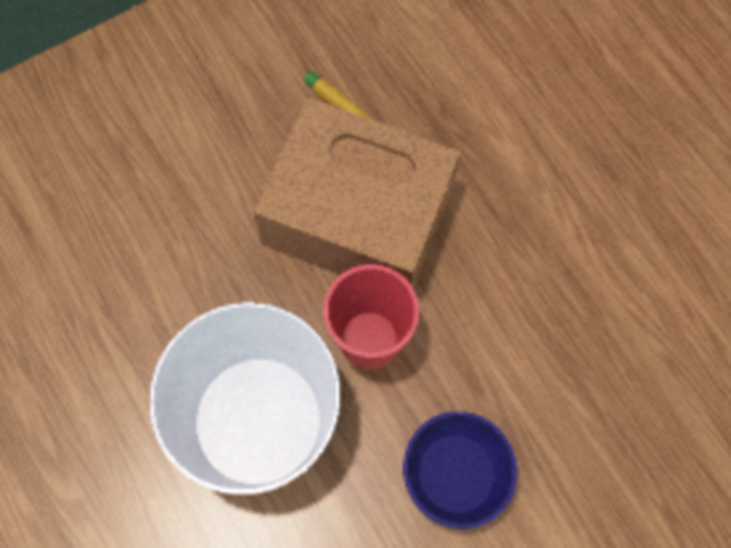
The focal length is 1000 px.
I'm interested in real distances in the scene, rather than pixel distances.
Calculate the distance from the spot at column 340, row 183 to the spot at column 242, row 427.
around 19.8 centimetres

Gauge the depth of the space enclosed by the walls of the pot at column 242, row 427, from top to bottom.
around 9.9 centimetres

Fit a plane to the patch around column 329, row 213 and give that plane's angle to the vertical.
around 90°

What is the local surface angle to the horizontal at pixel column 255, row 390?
around 0°

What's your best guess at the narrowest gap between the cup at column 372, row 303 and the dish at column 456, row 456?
around 5.1 centimetres

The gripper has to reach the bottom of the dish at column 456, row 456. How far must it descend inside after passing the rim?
around 2.8 centimetres

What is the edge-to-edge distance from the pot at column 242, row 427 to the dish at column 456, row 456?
around 5.8 centimetres

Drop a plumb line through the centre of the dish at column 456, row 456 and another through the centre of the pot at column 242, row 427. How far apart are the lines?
around 15.3 centimetres

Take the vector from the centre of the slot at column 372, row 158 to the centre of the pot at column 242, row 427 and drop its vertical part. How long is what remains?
around 20.4 centimetres

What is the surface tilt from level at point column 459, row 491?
around 0°

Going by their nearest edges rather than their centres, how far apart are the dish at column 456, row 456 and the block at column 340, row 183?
around 9.6 centimetres

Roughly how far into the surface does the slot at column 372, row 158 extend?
around 0.8 centimetres

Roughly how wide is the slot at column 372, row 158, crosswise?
around 2.7 centimetres

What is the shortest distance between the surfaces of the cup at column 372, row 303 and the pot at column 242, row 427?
around 1.0 centimetres

